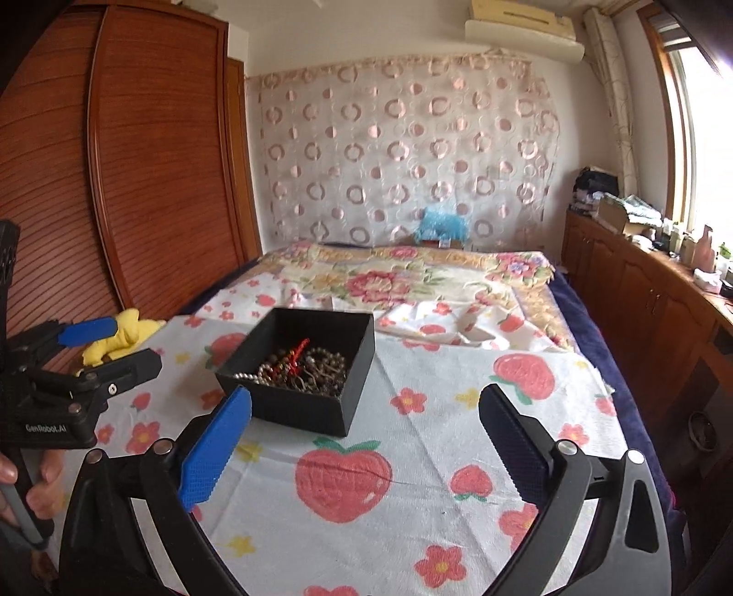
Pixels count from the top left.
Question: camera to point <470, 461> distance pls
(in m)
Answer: 0.200 metres

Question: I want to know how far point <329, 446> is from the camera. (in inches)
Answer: 8.9 inches

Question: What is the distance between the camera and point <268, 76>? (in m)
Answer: 1.577 metres

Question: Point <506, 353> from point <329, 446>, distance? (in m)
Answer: 0.229 metres

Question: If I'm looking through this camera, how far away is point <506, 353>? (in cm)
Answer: 31.0 centimetres

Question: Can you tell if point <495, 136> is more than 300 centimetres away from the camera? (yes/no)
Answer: no

